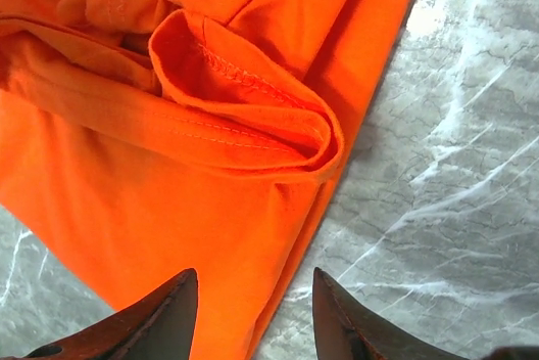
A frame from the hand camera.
**My fingers vs the orange cloth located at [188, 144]: how far apart, left to right? Give it in inches. Tell me briefly.**
Roughly 1.1 inches to the left for the orange cloth.

**What forward distance along the gripper's pointing direction separates the fingertips from the orange cloth? Give it in inches. Tell me briefly.**
Approximately 2.2 inches.

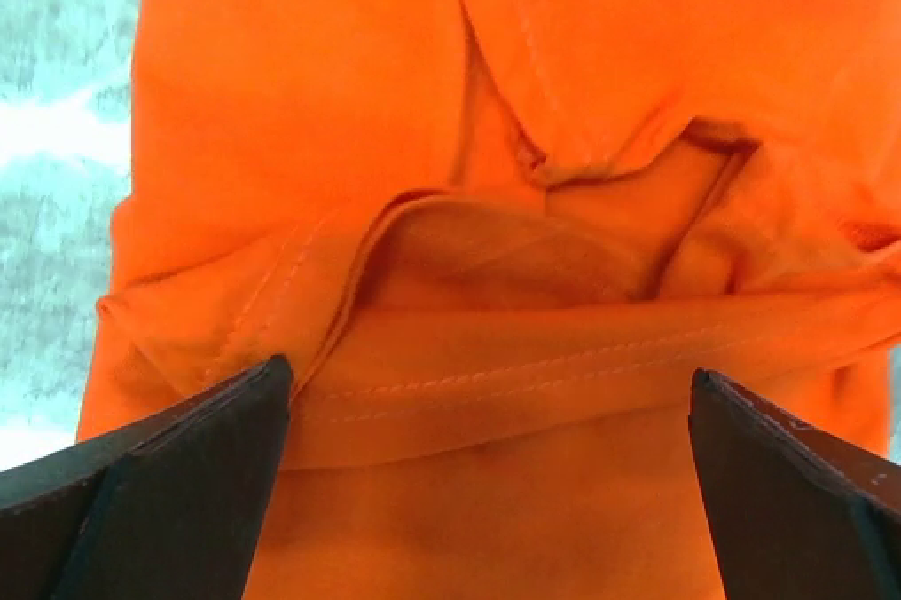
**What forward distance along the gripper's pointing direction separates the fingertips from the orange cloth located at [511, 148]? Give it in inches. Tell me briefly.**
Approximately 2.2 inches.

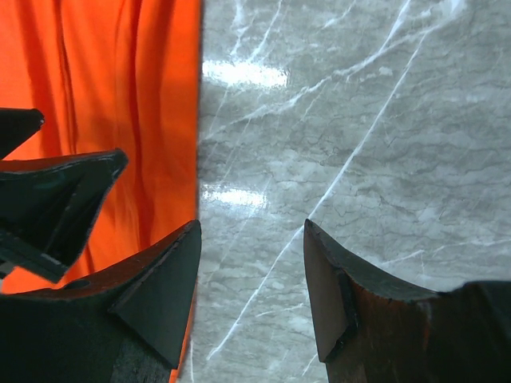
**What forward distance along the gripper's pointing direction separates the fingertips from the orange cloth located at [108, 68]? Give it in inches. Tell me briefly.**
Approximately 6.1 inches.

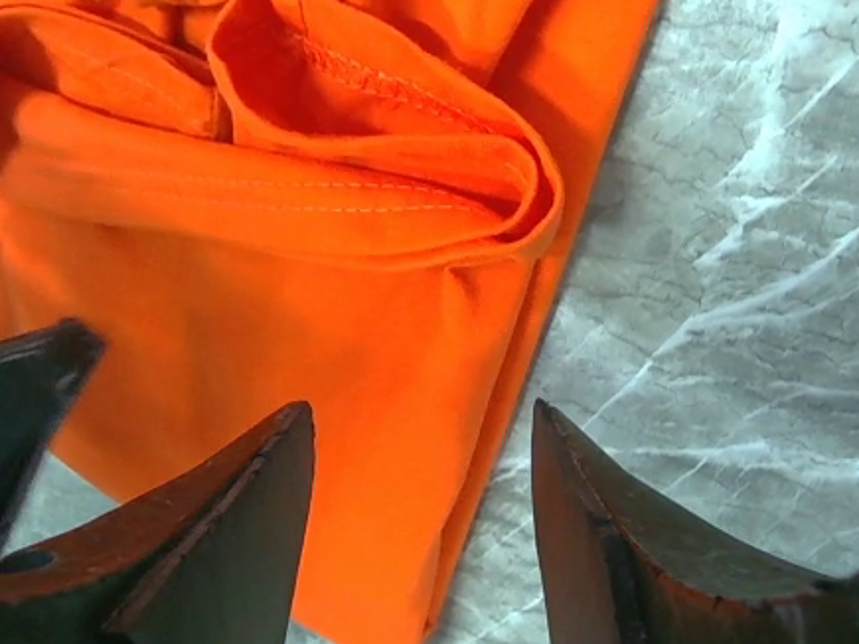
**What forward distance along the gripper's pointing direction separates the fingertips from the orange cloth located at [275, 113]? Give it in inches. Tell me briefly.**
Approximately 2.6 inches.

